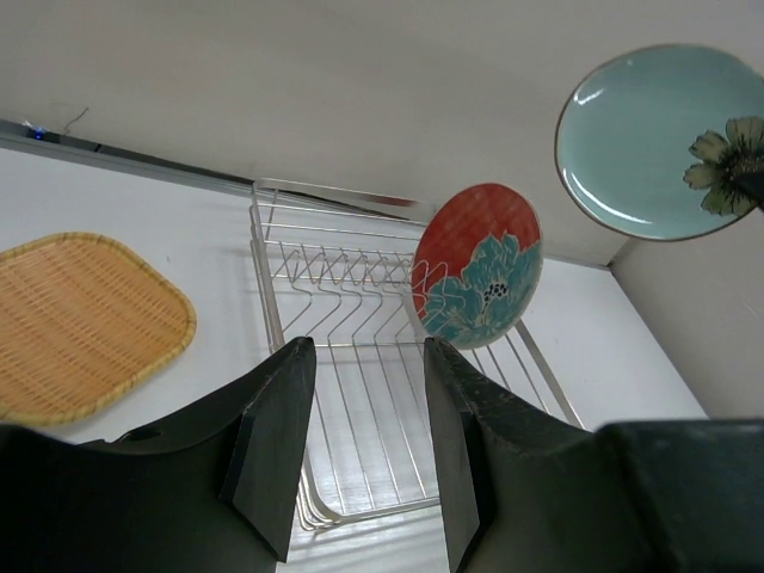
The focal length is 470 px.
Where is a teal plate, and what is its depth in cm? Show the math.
Position in the image: (661, 124)
Opposite edges: (659, 47), (659, 239)
Size in pixels = 239 - 47 = 192 px
Real size ~ 18.4 cm
Distance from the camera = focal length * real size / size in pixels = 470 * 18.4 / 192 = 45.0 cm
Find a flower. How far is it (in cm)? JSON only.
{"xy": [473, 307], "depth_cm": 58.0}
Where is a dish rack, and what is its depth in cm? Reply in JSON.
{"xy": [332, 262], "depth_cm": 68.0}
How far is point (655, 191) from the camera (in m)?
0.438
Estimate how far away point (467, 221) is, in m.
0.616
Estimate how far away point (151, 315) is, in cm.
48.7
